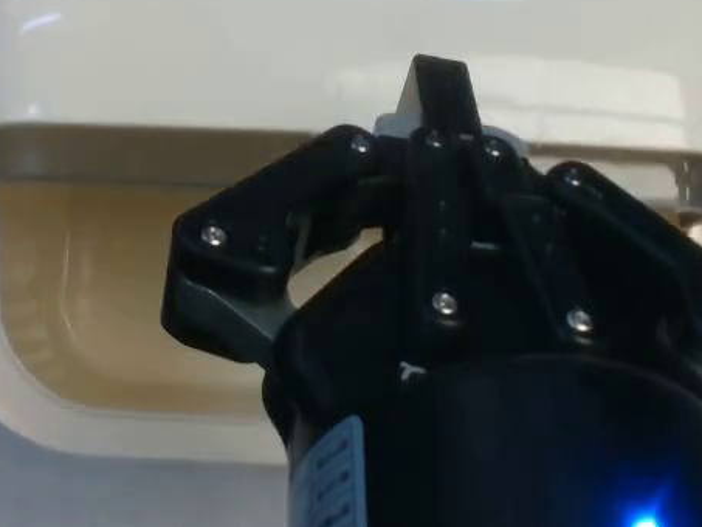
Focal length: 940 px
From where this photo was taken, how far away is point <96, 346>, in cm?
57.1
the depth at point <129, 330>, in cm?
57.1
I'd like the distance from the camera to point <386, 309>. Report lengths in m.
0.148
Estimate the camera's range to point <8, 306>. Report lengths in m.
0.460
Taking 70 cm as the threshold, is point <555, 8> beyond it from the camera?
no
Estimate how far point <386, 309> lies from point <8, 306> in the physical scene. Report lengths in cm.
35.8
